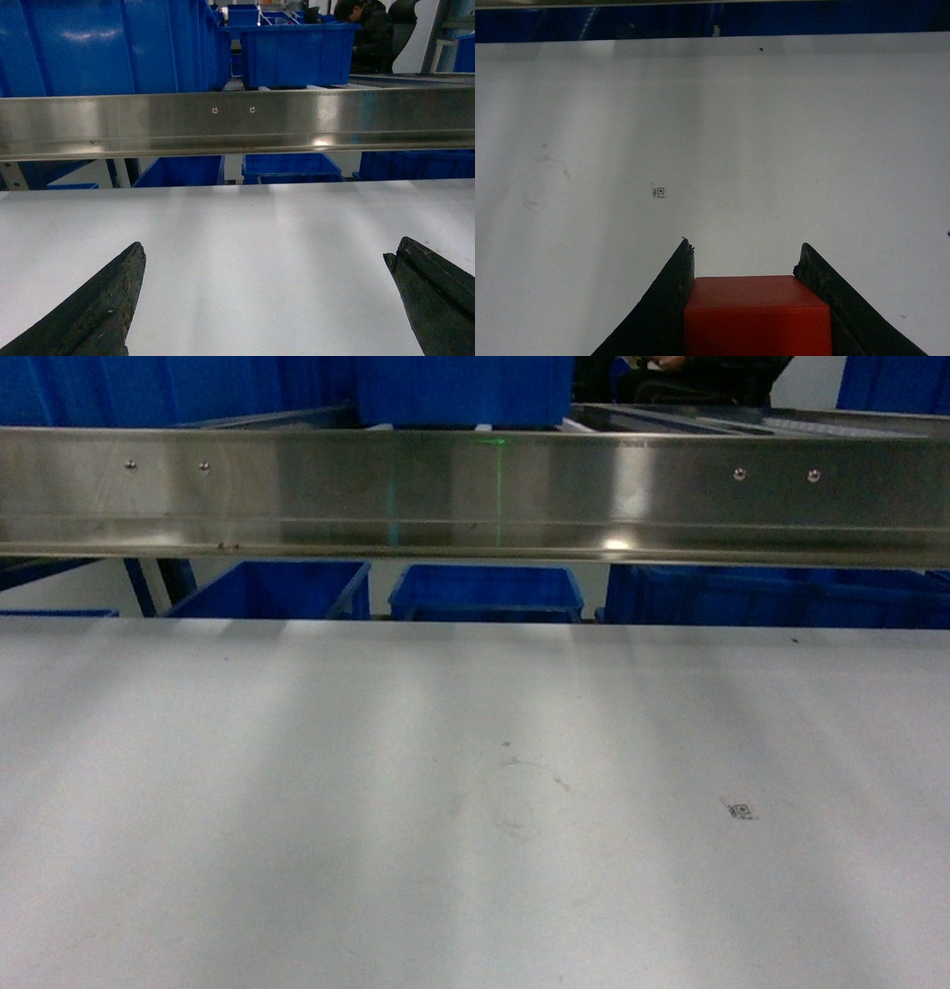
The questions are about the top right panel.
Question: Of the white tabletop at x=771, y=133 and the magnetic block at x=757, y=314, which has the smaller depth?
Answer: The magnetic block

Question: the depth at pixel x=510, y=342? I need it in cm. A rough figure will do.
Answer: 27 cm

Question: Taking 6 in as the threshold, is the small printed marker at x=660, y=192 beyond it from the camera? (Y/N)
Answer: Y

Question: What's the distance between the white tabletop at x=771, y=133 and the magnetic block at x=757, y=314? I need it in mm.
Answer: 291 mm

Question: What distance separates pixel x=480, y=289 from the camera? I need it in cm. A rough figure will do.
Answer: 29 cm

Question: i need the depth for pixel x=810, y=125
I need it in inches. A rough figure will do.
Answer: 13 in

